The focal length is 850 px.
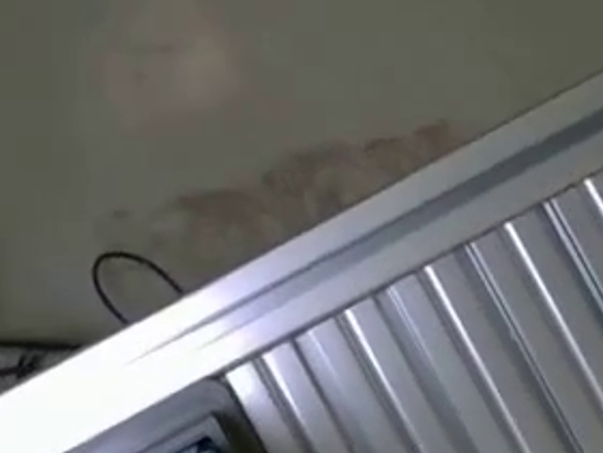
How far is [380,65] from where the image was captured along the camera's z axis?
4.232 feet

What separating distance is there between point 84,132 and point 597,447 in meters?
0.982

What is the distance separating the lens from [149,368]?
0.354 m

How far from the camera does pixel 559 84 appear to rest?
1.313 meters

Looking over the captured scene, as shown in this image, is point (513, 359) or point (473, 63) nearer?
point (513, 359)

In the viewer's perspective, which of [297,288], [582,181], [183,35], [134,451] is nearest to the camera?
[134,451]

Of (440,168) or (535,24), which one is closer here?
(440,168)

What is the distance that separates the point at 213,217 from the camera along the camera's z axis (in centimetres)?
122.0

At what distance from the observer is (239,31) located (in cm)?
127.6

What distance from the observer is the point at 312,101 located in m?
1.269

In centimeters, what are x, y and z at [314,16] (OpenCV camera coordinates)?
(1.4, -30.0, 129.3)

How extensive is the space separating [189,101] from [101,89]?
129mm

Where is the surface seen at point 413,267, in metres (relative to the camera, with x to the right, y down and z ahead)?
(0.047, 0.018, 0.375)

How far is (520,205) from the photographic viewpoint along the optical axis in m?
0.386

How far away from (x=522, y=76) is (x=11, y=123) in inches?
29.13

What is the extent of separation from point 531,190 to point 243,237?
0.853 m

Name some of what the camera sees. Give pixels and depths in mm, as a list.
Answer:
- ribbed metal table (574, 385): 376 mm

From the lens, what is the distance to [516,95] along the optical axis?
4.274 ft
